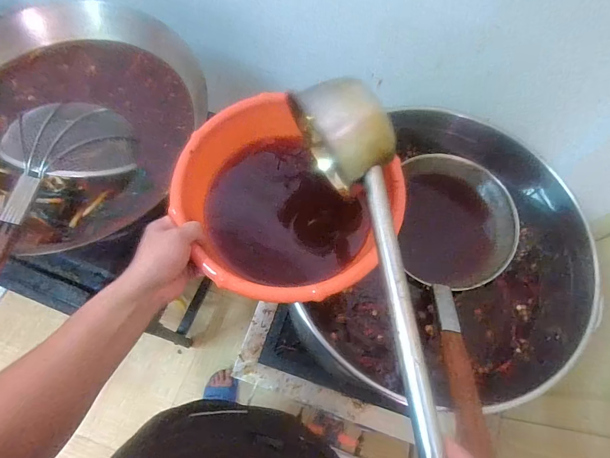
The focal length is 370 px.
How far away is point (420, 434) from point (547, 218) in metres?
0.58

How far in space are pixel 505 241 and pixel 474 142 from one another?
0.697 ft

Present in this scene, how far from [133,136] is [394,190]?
0.60m

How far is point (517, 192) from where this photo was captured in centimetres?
76.3

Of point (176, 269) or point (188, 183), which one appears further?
point (188, 183)

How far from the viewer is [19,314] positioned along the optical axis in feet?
5.09

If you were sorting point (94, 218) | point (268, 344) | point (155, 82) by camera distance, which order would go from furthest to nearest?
point (268, 344) → point (155, 82) → point (94, 218)

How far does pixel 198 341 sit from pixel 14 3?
1207mm

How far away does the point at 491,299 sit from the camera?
0.72m

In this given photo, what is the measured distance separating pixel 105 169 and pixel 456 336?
748 millimetres

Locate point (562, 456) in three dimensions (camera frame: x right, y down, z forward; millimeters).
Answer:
(715, 629, 1032)

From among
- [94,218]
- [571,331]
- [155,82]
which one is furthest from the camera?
[155,82]

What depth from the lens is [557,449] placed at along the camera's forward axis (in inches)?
41.70

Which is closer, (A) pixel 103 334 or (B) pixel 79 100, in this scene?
(A) pixel 103 334

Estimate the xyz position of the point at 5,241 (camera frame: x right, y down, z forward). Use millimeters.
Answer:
(-529, 21, 661)

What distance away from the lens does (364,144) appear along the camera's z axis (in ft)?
1.39

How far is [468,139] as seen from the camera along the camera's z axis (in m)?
0.78

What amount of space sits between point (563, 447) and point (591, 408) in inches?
5.36

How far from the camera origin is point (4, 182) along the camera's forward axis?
76.2cm

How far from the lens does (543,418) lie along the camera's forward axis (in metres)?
1.17

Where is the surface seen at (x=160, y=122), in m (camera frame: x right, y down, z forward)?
(-0.323, -0.239, 0.833)

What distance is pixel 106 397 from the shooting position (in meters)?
1.36

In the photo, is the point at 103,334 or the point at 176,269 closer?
the point at 103,334
